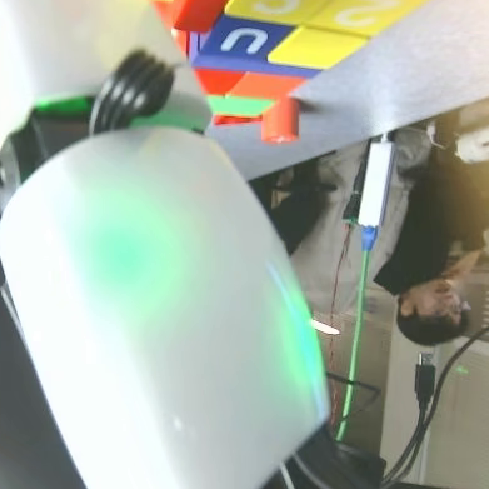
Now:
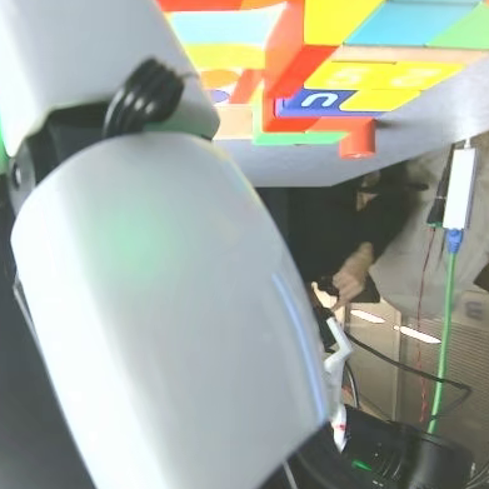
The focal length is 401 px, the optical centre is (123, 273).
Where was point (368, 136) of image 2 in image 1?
[292, 116]
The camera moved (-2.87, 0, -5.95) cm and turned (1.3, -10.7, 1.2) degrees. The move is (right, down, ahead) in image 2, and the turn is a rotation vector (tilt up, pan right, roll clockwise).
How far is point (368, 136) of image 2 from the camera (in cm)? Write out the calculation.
Same point in image 1: (292, 116)
Lens distortion: too large to triangulate
Depth by eye ~ 35.7 cm
